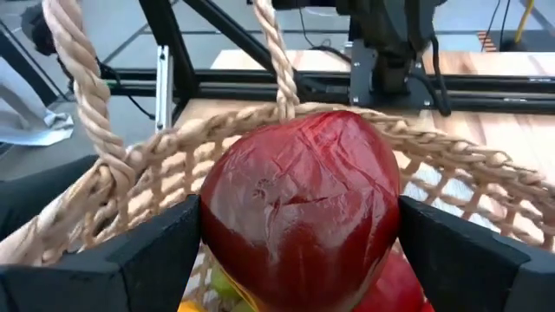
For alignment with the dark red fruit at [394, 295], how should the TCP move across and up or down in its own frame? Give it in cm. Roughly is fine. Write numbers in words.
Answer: Seven centimetres to the right, eleven centimetres down.
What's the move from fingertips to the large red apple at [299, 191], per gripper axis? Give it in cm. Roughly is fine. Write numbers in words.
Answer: Zero centimetres to the left, two centimetres up, two centimetres back.
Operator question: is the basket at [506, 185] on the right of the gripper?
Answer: Yes.
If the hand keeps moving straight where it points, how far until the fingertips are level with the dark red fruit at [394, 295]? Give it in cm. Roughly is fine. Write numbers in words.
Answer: Six centimetres.
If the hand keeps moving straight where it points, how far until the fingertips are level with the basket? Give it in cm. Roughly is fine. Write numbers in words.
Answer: Six centimetres.
